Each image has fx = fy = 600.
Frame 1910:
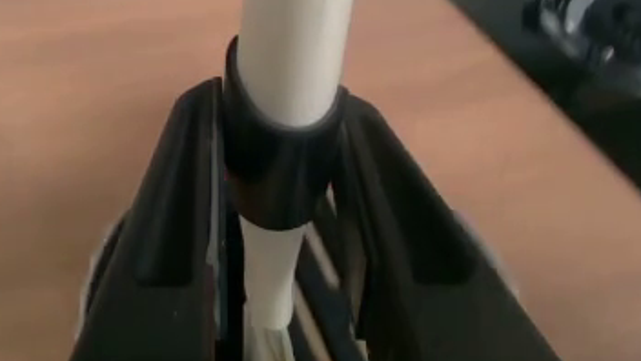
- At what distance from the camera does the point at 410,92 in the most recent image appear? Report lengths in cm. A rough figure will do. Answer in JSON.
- {"value_cm": 49}
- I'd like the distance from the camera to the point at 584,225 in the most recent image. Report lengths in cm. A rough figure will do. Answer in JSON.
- {"value_cm": 45}
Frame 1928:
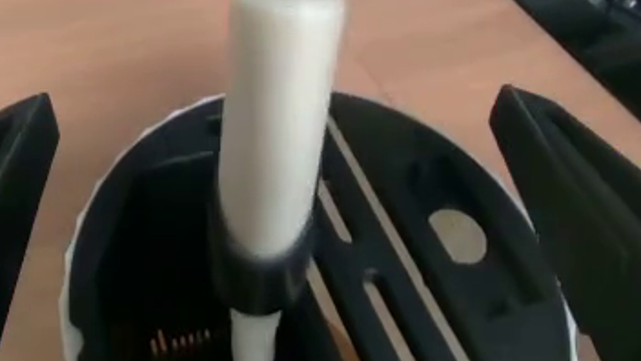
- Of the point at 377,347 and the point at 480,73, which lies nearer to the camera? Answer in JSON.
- {"value": "point at 377,347"}
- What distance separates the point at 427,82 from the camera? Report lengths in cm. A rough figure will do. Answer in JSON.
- {"value_cm": 46}
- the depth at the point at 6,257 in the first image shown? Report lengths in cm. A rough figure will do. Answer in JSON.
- {"value_cm": 38}
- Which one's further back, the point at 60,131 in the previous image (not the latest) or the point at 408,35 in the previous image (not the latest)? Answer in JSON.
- {"value": "point at 408,35 in the previous image (not the latest)"}
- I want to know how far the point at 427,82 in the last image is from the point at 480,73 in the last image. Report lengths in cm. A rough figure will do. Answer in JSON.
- {"value_cm": 5}
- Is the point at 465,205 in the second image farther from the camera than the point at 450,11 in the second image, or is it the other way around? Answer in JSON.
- {"value": "point at 450,11 in the second image"}
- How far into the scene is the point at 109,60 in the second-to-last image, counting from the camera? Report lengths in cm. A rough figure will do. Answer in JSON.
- {"value_cm": 51}
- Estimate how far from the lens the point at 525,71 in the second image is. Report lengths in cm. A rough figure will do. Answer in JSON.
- {"value_cm": 48}
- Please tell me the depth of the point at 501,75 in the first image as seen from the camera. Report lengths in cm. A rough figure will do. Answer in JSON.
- {"value_cm": 53}
